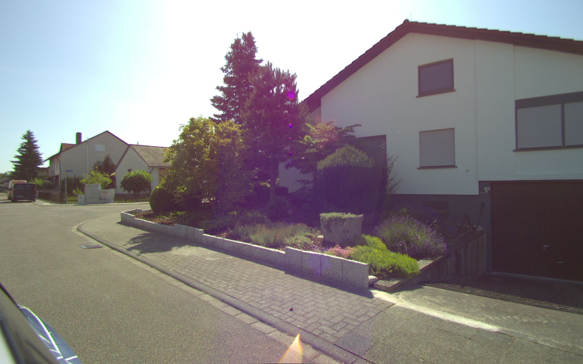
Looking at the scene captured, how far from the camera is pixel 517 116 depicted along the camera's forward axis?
10.1 meters

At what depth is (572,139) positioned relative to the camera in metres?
9.34

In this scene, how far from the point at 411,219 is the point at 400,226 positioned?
1.52 feet

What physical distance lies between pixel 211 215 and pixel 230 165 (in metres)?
1.82

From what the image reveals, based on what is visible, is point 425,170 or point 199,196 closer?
point 199,196

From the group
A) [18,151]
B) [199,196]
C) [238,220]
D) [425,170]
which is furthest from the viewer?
[18,151]

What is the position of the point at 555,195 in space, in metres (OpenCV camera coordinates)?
(8.70, 0.45, 9.81)

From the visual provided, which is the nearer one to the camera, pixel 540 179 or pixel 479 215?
pixel 540 179

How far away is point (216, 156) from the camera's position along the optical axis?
33.7ft

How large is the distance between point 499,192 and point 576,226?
2.23 meters

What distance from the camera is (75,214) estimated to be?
16.5 m

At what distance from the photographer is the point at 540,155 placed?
971cm

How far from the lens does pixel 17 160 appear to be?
65.5 meters

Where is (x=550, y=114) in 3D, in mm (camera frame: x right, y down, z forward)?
(8330, -2060, 9586)

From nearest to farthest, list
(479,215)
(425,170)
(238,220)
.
(238,220), (479,215), (425,170)

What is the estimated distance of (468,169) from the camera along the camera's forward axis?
1087cm

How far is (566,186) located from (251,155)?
10.4 metres

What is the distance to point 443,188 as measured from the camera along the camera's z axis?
1130cm

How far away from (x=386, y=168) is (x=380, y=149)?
4139 millimetres

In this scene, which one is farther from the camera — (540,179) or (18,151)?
(18,151)

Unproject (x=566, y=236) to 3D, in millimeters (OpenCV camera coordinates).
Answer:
(8893, 1715, 9654)

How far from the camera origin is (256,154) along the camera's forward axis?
38.6ft

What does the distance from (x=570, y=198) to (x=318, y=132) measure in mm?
8250
